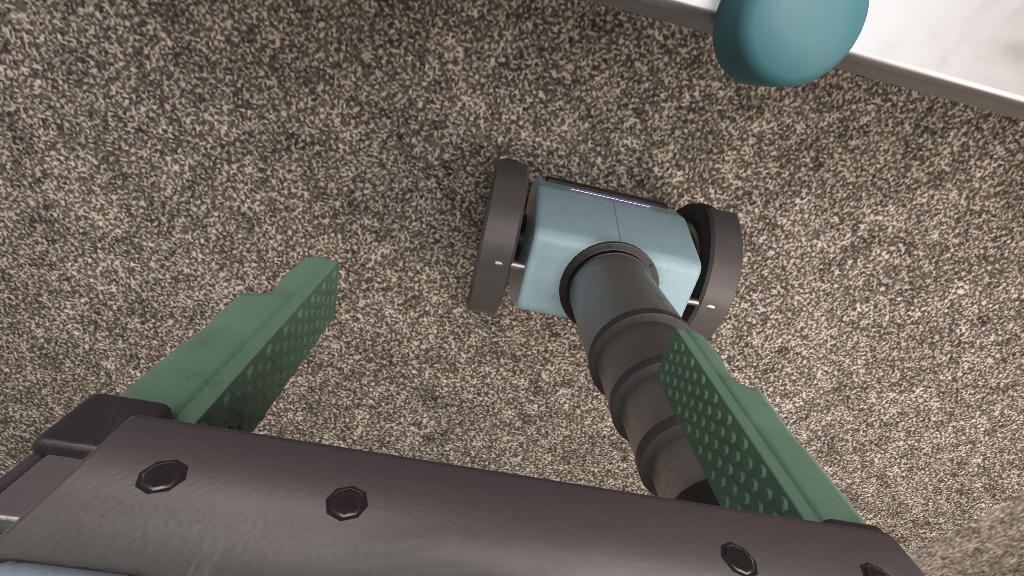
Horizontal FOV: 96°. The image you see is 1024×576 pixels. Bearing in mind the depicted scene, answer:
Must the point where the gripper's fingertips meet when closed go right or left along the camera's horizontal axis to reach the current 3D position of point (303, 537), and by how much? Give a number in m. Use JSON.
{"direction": "left", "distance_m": 0.021}

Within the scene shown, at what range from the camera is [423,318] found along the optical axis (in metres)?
1.353

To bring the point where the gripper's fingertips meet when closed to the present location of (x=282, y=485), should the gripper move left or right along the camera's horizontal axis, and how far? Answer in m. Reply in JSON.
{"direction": "left", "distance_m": 0.026}

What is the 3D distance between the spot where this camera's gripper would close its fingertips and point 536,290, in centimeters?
76.1

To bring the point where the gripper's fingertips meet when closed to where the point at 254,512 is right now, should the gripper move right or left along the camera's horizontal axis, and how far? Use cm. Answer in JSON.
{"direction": "left", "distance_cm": 2.7}

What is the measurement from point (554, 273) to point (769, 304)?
81.8 cm

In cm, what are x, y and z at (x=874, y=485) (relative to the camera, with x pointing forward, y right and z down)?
(167.3, 132.1, 72.0)

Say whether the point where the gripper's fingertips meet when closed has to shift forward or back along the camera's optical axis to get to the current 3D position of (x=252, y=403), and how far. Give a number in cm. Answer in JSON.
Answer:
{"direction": "back", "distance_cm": 5.6}

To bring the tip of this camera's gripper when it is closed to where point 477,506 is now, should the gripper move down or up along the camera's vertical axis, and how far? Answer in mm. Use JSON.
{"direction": "down", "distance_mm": 17}

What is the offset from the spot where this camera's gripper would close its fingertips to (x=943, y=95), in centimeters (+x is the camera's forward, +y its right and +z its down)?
(25.4, 38.3, -18.1)

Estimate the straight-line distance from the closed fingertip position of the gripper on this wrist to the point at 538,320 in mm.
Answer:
1216

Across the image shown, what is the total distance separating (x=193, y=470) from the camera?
5.4cm

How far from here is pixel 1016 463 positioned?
64.51 inches

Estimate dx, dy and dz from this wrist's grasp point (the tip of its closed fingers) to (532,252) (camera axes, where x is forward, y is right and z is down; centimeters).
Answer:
(72.8, 4.1, -7.9)

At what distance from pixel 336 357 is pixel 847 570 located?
1474 millimetres

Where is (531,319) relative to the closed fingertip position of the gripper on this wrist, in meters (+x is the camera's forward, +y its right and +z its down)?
(1.208, 0.059, 0.082)

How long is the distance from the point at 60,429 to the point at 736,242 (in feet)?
3.388

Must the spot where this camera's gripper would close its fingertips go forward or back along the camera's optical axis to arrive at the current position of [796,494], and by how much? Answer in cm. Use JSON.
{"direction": "back", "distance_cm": 5.9}

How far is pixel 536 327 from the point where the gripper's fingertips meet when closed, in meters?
1.227

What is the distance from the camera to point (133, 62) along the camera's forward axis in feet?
3.477
